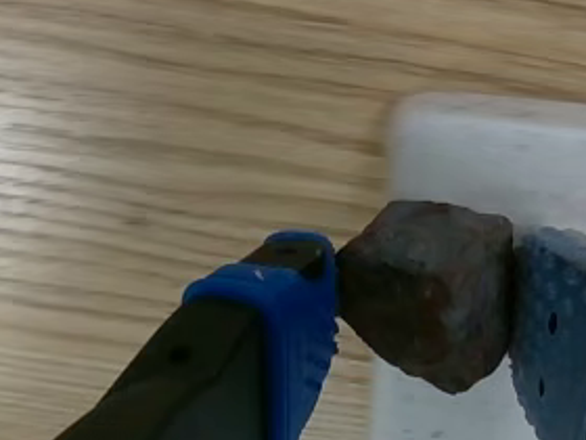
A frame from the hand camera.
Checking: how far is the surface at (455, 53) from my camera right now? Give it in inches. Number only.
4.6
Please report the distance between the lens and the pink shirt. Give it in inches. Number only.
Not in frame
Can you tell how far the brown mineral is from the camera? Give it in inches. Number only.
4.8
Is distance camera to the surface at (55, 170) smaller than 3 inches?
Nope
